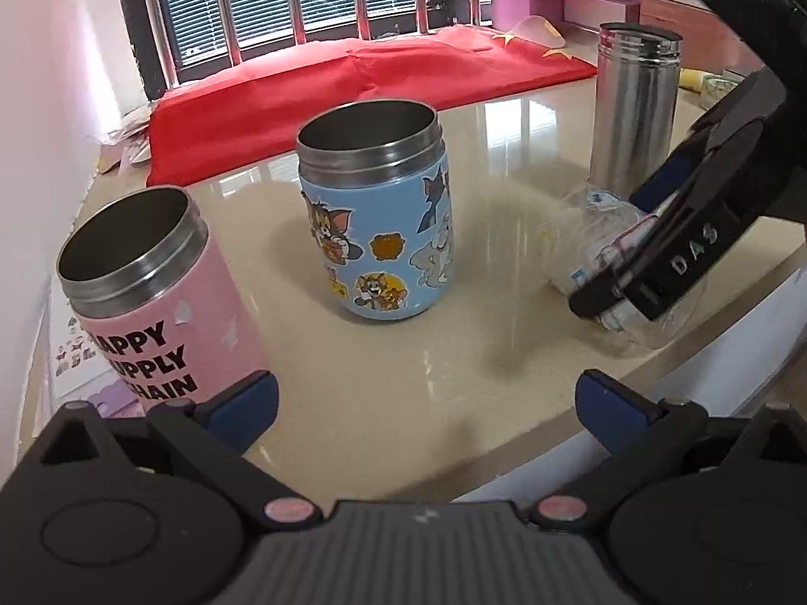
If you subtract the horizontal image position of the tall steel cup at (636, 57) from that of the pink cup at (143, 272), measured from the left edge, is the result positive?
[A] no
[B] yes
Answer: A
Which edge should a side-to-side scan start from, right or left, if the pink cup at (143, 272) is meant to come ahead of the blue cartoon cup at (372, 162)?
[A] left
[B] right
Answer: A
Pick the item nearer the photo's right edge: the blue cartoon cup at (372, 162) or the tall steel cup at (636, 57)?
[A] the tall steel cup
[B] the blue cartoon cup
Answer: A
If you slide a sheet of paper up over the printed photo from its bottom edge, which of the pink cup at (143, 272) or the tall steel cup at (636, 57) gets hidden first?
[A] the tall steel cup
[B] the pink cup
Answer: B
